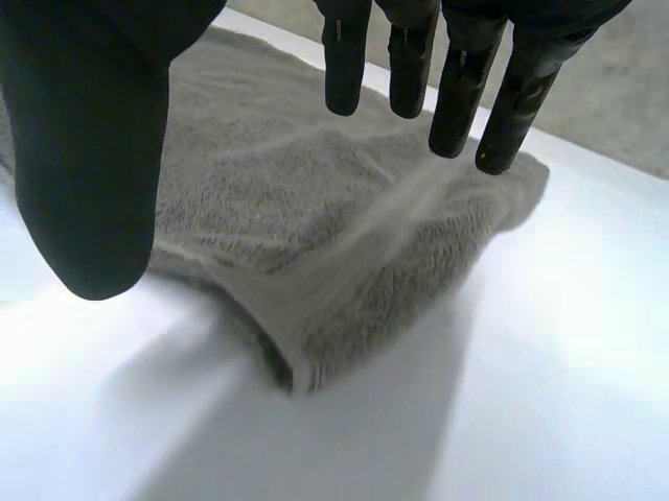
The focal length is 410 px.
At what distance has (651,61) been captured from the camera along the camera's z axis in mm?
546

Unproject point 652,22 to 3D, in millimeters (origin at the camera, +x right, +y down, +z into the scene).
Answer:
(416, -291, 529)

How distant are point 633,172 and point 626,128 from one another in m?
0.065

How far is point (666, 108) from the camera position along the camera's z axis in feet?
1.836

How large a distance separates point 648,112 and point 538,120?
13.8cm

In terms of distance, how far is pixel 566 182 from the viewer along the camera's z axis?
1.660 ft

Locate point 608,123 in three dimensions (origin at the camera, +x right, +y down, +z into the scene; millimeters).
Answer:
(406, -180, 595)

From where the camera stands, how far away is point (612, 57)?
56.1 centimetres

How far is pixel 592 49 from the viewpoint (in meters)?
0.567

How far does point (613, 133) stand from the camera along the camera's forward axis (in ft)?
1.961

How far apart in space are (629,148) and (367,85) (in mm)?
396

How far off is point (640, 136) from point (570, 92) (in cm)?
11.6

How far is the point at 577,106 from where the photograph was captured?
0.603 metres

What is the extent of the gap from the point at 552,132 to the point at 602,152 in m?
0.078

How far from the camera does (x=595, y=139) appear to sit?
61.0 centimetres

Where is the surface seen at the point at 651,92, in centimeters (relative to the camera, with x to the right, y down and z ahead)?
(44.0, -21.2, 55.9)

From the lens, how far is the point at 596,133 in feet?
1.989
